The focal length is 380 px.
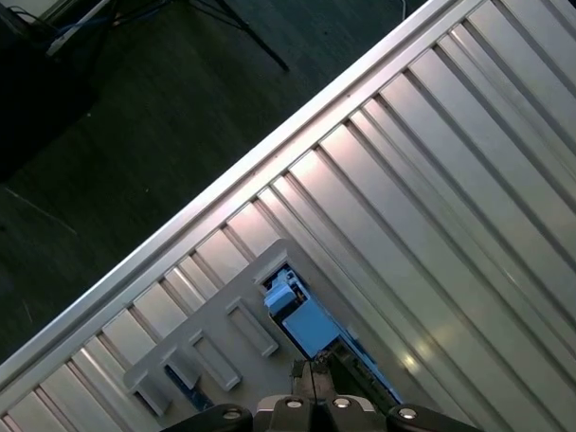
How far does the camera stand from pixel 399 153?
14.63 inches

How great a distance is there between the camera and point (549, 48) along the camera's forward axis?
372 mm

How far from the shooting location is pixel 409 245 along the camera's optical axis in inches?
14.48

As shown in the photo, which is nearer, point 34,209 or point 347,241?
point 347,241

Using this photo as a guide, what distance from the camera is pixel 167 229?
362 mm

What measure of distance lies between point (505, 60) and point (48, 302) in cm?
130.5

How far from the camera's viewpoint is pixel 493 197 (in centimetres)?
37.1

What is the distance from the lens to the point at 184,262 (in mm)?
364

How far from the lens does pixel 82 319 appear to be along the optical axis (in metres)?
0.363

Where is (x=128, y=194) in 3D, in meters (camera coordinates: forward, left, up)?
(1.164, 0.498, 0.067)

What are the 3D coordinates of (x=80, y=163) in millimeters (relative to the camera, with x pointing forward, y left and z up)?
(1169, 653, 165)

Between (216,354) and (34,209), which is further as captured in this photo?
(34,209)

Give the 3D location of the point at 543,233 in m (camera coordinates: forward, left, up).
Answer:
(0.371, -0.255, -0.017)

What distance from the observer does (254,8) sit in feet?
3.989

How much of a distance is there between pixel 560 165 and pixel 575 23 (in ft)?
0.462

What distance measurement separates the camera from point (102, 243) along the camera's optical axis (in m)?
1.155

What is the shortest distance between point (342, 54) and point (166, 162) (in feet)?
2.155

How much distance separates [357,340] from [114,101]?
1.139 m

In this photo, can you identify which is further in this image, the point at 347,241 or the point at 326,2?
the point at 326,2

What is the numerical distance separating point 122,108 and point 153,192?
0.289 metres

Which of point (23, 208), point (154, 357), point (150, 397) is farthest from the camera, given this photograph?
point (23, 208)

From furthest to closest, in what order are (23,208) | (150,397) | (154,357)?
(23,208) → (154,357) → (150,397)

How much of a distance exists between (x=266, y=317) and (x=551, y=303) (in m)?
0.284
